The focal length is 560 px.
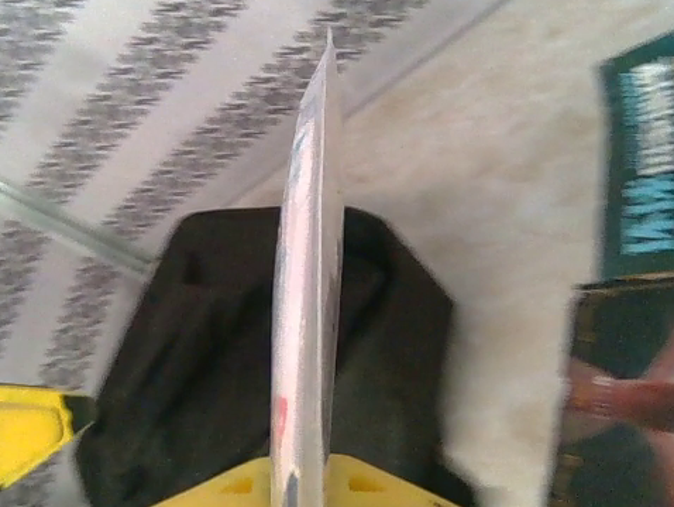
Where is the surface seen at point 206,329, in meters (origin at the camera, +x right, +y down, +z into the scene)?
(-0.110, 0.064, 0.458)

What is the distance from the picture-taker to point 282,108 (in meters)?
0.719

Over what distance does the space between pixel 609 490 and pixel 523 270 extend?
160 mm

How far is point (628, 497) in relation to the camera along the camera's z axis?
0.876 ft

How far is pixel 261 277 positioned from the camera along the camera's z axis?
0.467 meters

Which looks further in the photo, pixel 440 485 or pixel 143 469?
pixel 143 469

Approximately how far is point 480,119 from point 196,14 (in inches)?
13.38

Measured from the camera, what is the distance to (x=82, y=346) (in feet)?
2.883

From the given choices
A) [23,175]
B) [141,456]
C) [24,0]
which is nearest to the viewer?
[141,456]

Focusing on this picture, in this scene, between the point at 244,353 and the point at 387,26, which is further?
the point at 387,26

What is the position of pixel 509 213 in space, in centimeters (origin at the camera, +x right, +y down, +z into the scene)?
(12.9, -2.9, 42.9)

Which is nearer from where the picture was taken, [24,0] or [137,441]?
[137,441]

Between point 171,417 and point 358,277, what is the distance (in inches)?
7.50

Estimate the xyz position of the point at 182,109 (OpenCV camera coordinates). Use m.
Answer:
(-0.205, -0.190, 0.730)

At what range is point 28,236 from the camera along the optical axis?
2.889 ft

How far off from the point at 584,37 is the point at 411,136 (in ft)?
0.570

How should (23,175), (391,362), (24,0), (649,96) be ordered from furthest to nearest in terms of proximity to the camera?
(23,175)
(24,0)
(649,96)
(391,362)

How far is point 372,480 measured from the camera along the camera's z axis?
0.263 feet

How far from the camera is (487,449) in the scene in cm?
35.0

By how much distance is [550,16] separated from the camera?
501mm

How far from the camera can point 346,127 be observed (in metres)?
0.679

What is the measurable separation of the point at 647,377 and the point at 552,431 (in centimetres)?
6.2

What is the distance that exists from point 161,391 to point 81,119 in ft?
1.567
